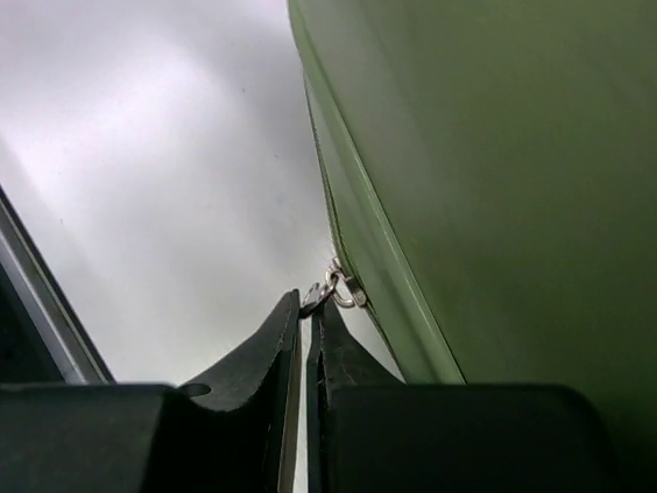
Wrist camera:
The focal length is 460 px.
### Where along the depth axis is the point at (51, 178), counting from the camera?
29.4 cm

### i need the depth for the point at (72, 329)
25.8 cm

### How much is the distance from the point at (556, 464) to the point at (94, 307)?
27.1 cm

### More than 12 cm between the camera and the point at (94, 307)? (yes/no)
yes

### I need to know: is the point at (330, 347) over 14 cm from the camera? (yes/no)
no

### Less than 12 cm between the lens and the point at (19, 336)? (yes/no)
no

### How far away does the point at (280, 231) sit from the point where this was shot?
25.4 cm

